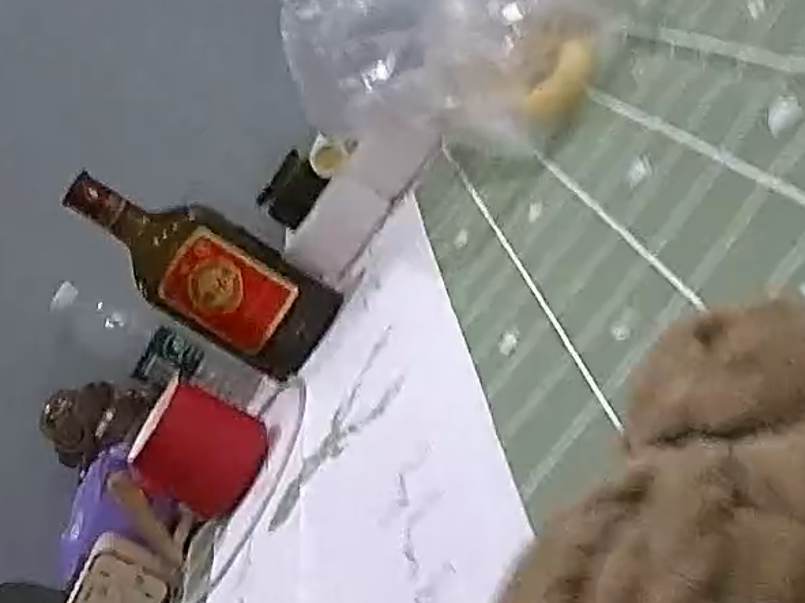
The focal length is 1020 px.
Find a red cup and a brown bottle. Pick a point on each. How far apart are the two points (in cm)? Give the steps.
Red cup: pixel (203, 451), depth ~ 75.8 cm
Brown bottle: pixel (196, 267), depth ~ 81.9 cm
Offset across the image ~ 14.9 cm
Depth offset = 81.9 - 75.8 = 6.1 cm
Distance = sqrt(offset across the image**2 + depth offset**2) = sqrt(14.9**2 + 6.1**2) = 16.1 cm
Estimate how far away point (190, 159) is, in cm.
95.3
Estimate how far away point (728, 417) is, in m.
0.201
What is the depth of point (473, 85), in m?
0.573
